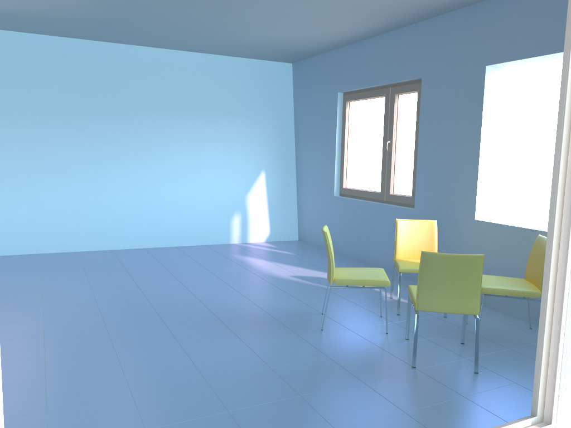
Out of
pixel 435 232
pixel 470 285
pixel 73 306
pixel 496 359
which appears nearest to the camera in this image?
pixel 470 285

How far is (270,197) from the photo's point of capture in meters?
6.87

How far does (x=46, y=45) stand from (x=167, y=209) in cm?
232

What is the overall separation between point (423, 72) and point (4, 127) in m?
4.49

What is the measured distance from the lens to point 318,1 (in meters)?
4.16

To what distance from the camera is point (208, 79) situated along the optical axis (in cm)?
649

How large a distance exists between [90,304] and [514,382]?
10.1 feet

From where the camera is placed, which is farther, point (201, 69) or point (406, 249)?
point (201, 69)

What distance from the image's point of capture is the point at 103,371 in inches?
108

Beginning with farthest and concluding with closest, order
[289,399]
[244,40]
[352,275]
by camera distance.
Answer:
[244,40]
[352,275]
[289,399]

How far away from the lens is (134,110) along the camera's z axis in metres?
6.07

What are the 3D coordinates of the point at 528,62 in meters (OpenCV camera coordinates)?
(1.88, -1.17, 3.82)

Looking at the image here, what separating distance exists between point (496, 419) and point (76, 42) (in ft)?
18.7

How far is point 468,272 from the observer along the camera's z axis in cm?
280

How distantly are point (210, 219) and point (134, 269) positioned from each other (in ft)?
5.24

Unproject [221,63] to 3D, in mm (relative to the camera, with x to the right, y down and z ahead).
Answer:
(-849, -2007, 6579)

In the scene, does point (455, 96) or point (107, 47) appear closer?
point (455, 96)

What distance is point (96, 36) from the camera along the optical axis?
565 cm

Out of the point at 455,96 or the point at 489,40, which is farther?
the point at 455,96

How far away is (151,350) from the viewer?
10.0 feet

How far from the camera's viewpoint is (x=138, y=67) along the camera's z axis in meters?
6.10

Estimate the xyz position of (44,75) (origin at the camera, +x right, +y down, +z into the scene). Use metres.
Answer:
(-2.75, -1.58, 5.63)

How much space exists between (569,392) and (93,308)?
3.67 m
